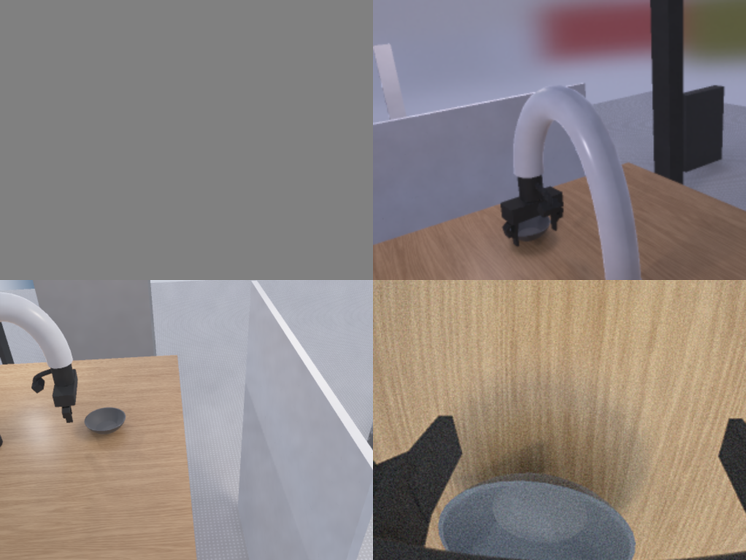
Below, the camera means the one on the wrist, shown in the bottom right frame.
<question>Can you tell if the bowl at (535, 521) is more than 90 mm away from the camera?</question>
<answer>Yes</answer>
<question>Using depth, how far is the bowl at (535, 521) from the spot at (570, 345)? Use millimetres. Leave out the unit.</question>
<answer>125</answer>
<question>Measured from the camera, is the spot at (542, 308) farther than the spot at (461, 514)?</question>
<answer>No</answer>
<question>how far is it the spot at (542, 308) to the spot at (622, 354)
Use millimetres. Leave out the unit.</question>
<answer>44</answer>
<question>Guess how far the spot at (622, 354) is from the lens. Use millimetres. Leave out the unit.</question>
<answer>146</answer>
